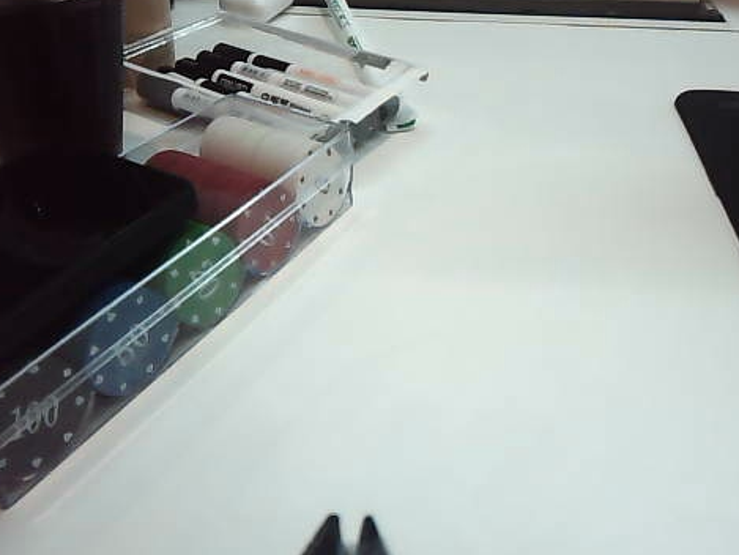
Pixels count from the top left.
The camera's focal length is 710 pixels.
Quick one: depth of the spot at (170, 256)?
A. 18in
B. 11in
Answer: B.
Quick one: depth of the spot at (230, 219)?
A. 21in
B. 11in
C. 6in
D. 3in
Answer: B.
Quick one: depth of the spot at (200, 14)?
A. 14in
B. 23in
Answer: B.
